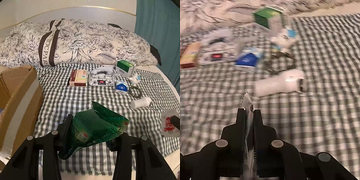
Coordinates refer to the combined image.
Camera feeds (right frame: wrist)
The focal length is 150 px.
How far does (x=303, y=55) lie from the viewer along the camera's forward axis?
36.8 centimetres

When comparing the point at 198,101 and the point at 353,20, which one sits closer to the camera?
the point at 198,101

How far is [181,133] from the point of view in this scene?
25.6cm

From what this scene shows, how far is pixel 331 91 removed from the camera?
0.29 metres

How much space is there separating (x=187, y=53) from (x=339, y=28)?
1.559 feet

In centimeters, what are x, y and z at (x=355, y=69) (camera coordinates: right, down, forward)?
(19.3, -4.1, 30.7)

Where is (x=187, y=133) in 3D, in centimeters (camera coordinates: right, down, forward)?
(-15.4, 8.7, 25.7)

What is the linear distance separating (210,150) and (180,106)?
0.29 m

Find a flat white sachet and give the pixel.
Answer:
[247, 103]

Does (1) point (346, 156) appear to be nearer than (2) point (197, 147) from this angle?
Yes

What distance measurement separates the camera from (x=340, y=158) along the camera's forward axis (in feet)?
0.64

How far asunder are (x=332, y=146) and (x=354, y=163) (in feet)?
0.16

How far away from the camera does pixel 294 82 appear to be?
0.28 meters

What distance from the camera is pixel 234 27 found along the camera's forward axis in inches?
20.21

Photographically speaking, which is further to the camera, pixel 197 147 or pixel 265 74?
pixel 265 74

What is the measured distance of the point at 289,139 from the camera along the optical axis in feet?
0.78

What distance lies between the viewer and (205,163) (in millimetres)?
62

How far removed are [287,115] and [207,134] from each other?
0.15 meters
